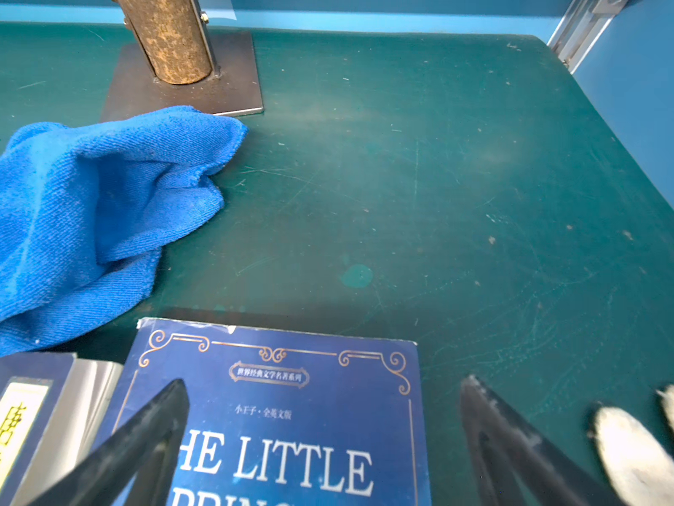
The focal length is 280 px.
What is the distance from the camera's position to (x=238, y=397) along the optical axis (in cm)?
13.5

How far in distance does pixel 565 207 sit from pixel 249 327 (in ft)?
0.811

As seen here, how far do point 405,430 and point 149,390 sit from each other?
4.89 inches

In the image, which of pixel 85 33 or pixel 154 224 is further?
pixel 85 33

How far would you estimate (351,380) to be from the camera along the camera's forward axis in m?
0.142

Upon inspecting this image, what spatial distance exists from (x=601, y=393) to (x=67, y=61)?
1.748 ft

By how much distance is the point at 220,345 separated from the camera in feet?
0.476

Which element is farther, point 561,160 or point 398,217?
point 561,160

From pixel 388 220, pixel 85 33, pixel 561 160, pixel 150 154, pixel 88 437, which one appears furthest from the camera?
pixel 85 33

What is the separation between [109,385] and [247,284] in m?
0.082

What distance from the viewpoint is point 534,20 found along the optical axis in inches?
15.13

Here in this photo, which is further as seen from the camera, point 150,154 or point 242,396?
point 150,154

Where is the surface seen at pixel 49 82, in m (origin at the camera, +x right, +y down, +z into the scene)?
(-0.301, -0.166, 0.269)

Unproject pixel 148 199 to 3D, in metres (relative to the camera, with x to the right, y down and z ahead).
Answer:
(-0.132, -0.035, 0.188)

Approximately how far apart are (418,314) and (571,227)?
0.141 metres

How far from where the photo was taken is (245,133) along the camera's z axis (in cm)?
21.3

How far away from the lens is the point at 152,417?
0.072 metres

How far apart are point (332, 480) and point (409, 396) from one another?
0.048m

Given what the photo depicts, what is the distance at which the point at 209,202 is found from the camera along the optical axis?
7.67 inches

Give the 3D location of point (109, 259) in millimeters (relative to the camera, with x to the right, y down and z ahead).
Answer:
(-137, 4, 159)

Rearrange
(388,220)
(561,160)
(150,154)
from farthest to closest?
(561,160) → (388,220) → (150,154)

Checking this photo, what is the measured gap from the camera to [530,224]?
22.0 centimetres

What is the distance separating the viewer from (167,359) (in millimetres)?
141
